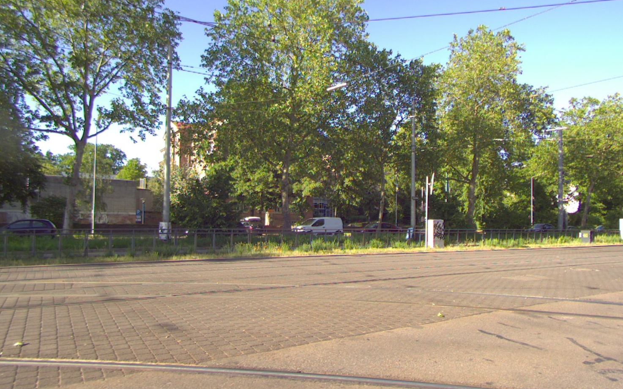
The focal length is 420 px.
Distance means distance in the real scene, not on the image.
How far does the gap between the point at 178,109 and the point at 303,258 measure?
17.7 meters

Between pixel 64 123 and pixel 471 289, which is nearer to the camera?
pixel 471 289

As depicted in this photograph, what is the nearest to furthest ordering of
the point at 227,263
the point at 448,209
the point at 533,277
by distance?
1. the point at 533,277
2. the point at 227,263
3. the point at 448,209

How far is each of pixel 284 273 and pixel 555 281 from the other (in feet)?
20.1

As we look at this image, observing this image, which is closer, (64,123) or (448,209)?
(64,123)

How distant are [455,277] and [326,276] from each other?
2.97 meters

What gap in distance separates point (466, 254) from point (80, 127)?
69.6 feet

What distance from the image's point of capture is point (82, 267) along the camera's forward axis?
9957 mm

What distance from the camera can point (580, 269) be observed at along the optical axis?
11888mm

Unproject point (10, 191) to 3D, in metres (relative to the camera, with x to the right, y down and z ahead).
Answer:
(-30.62, -0.30, 40.57)

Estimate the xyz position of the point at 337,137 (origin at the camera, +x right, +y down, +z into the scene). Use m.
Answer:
(1.84, -3.91, 30.12)

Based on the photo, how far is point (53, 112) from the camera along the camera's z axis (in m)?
22.6

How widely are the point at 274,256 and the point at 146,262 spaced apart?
415cm

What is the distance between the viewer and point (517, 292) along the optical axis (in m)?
8.11

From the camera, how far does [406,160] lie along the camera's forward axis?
34513 millimetres

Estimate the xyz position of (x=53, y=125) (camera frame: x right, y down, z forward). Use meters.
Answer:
(-15.29, -3.93, 23.88)

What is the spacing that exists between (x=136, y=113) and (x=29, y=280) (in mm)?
22053

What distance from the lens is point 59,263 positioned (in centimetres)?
1050

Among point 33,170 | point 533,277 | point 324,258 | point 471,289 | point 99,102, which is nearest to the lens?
point 471,289

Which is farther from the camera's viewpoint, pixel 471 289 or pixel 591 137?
pixel 591 137

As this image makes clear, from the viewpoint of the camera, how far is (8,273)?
877 centimetres

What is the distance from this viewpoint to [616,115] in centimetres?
4849

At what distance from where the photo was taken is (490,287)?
865 centimetres
